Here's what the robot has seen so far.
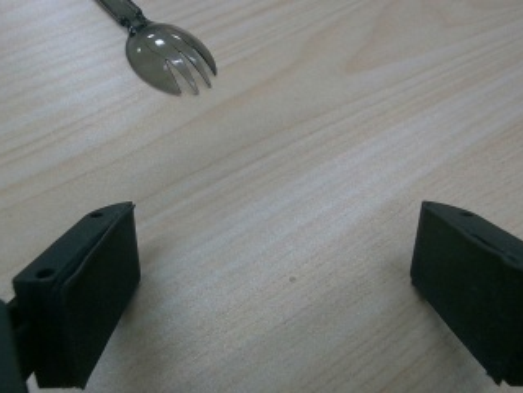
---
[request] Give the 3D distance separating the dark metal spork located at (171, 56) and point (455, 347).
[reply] Around 14.5 cm.
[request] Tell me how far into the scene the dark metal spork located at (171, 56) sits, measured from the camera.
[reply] Around 14.7 cm.
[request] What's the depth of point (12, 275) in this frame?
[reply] Around 10.4 cm.
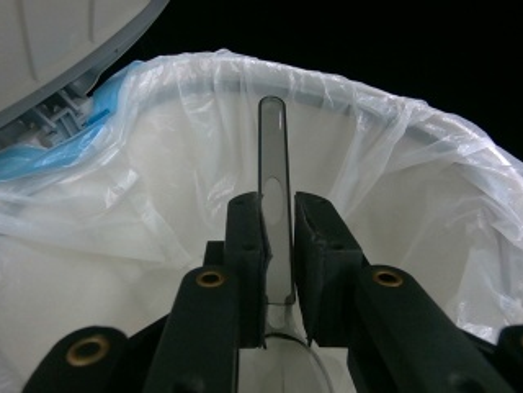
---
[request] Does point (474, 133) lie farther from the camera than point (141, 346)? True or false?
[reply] True.
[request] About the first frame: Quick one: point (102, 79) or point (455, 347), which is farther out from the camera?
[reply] Point (102, 79).
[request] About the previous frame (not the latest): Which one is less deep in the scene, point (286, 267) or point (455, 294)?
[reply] Point (455, 294).
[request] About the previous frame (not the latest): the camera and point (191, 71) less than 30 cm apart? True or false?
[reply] True.
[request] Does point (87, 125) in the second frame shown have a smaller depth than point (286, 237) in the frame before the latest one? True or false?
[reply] False.
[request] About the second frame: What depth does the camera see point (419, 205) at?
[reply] Around 17.9 cm.
